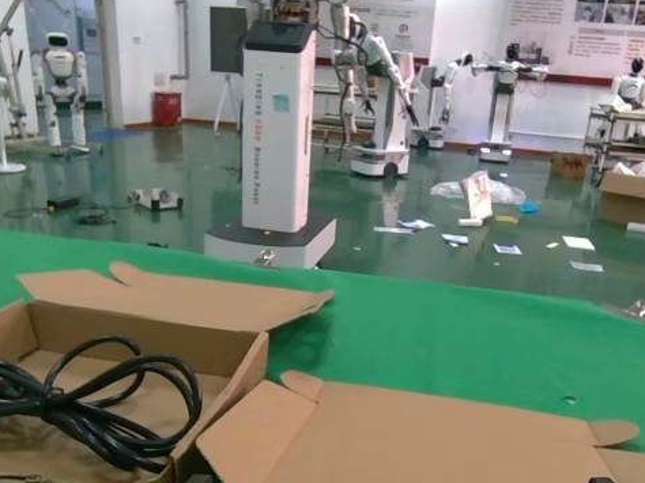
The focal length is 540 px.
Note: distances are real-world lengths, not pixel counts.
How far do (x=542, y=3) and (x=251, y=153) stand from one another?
5.455 meters

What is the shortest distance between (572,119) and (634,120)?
0.800 meters

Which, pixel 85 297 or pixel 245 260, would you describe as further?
pixel 245 260

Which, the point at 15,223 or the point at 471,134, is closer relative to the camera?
the point at 15,223

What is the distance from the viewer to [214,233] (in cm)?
262.3

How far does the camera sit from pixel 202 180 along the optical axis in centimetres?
514.1

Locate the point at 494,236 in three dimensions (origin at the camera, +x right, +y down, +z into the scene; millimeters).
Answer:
(1289, -41, 3923)

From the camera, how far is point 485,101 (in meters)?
6.830

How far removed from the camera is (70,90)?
19.228 feet

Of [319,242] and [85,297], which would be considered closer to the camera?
[85,297]

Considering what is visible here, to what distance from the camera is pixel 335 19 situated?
8.850ft

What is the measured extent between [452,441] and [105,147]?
6.694 m

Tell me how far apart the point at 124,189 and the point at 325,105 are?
2.618 meters

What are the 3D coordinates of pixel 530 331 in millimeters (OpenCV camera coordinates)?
(255, 110, 635)

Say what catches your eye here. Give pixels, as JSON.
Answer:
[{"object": "glossy grey-green floor", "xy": [576, 293]}]

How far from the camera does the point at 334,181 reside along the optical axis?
5.403 m

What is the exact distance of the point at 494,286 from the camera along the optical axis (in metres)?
2.976

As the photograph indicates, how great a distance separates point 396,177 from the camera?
228.00 inches
